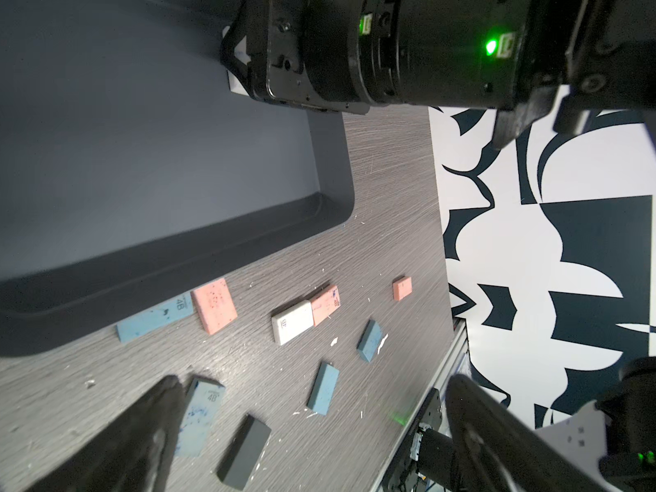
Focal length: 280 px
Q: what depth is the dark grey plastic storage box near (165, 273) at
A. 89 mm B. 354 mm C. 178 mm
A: C. 178 mm
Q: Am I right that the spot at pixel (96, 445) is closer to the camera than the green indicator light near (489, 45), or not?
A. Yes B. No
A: A. Yes
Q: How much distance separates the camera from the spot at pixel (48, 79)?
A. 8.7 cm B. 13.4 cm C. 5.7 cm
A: B. 13.4 cm
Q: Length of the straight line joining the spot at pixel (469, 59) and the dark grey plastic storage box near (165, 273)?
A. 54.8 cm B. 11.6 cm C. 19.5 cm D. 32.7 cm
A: C. 19.5 cm
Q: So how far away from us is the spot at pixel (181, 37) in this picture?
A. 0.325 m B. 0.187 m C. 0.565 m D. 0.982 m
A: B. 0.187 m
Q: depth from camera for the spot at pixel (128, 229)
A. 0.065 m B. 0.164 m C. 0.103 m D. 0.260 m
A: B. 0.164 m
